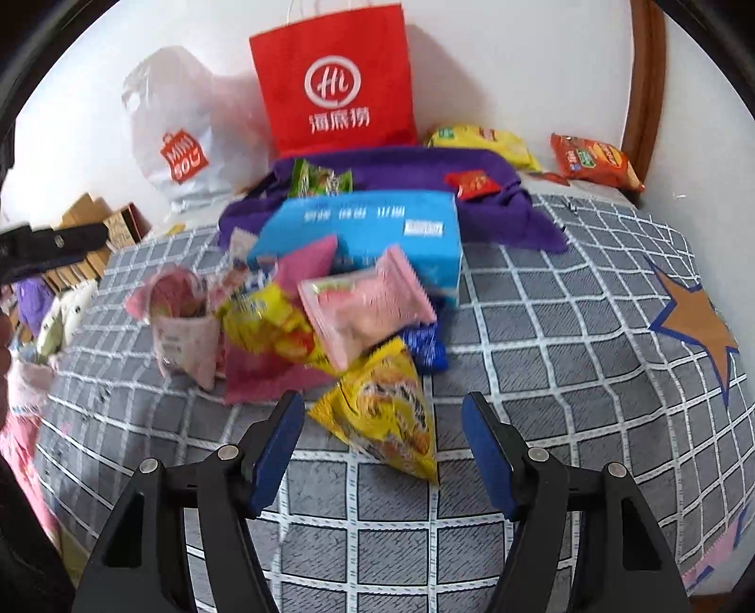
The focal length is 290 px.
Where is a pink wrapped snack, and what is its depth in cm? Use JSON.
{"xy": [364, 302], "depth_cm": 16.2}
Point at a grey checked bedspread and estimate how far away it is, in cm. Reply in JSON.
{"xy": [566, 330], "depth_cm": 18.9}
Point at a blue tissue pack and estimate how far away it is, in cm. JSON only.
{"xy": [368, 227], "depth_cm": 19.4}
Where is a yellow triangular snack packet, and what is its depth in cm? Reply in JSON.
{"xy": [382, 415], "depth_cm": 10.9}
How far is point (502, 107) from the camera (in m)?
0.393
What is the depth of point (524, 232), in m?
0.247
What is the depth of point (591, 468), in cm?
12.3
